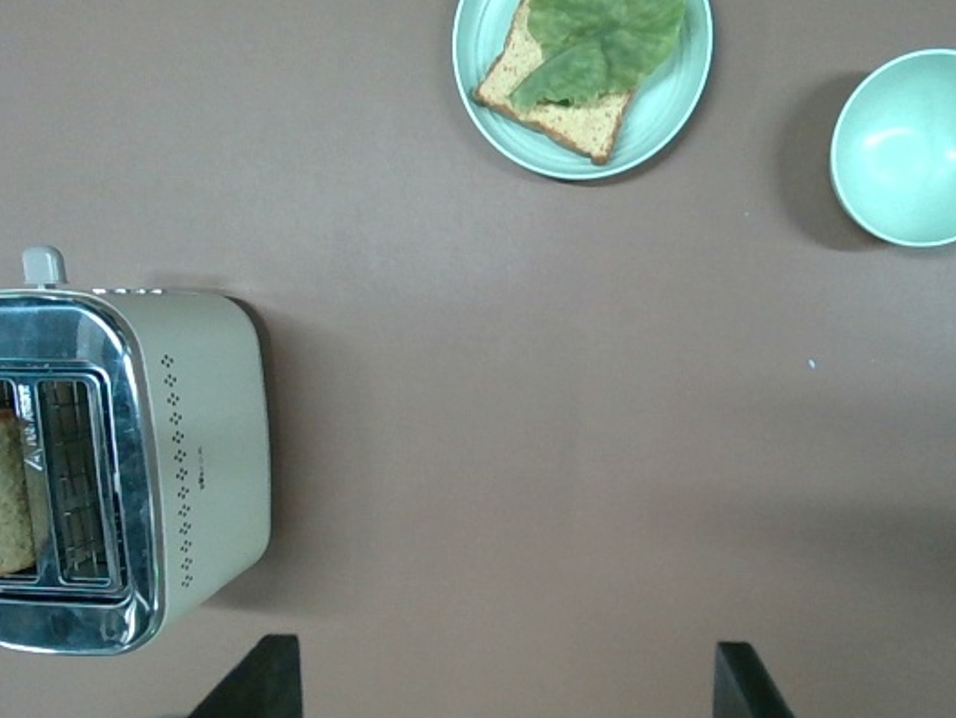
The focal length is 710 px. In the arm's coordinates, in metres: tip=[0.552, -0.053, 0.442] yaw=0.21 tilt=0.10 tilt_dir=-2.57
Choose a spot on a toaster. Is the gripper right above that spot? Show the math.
Toaster: pixel (133, 388)
Going straight down, the gripper lands at: (588, 421)
Offset right in the image ~ -0.284 m
Offset up in the image ~ 0.049 m
Image right, in the arm's axes = (cos(yaw), sin(yaw)) = (cos(0.21), sin(0.21)) = (0.978, 0.208)
Image up, in the arm's axes = (-sin(yaw), cos(yaw)) = (-0.208, 0.978)
Move = offset right * image right + offset up * image up = -0.284 * (0.978, 0.208) + 0.049 * (-0.208, 0.978) = (-0.288, -0.011) m
New position = tip + move = (0.552, -0.053) + (-0.288, -0.011) = (0.264, -0.064) m
Distance to move = sqrt((-0.288)**2 + (-0.011)**2) = 0.288 m
Lined up (within 0.02 m)? 0.288 >= 0.02, so no
